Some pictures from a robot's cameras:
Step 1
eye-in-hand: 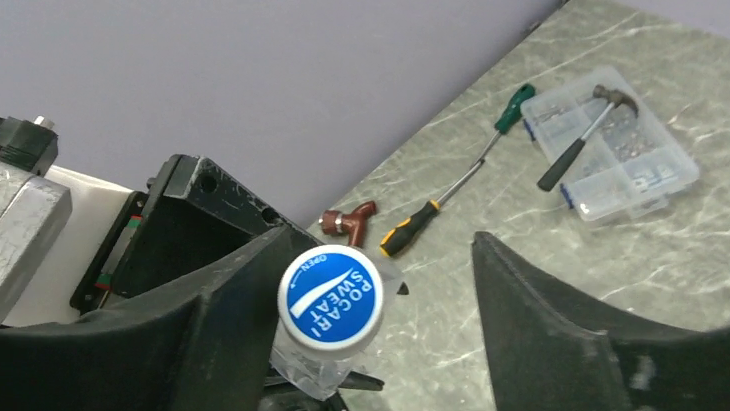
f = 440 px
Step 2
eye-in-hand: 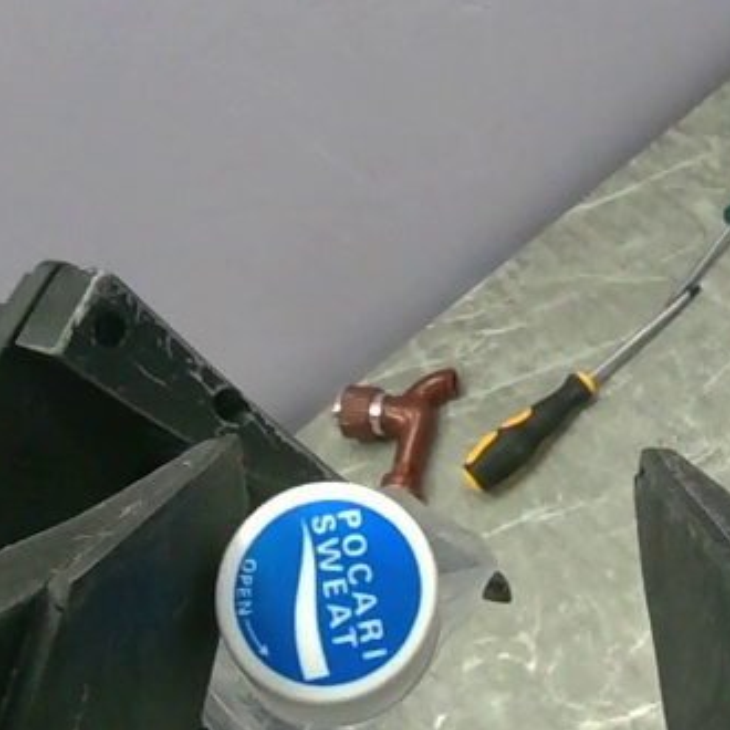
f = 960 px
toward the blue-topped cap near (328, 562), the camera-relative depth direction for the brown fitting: closer
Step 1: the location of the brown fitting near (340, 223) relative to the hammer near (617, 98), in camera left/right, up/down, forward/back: 362 mm to the left, 167 mm down and 110 mm forward
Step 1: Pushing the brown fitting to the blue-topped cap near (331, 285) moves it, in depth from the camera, closer
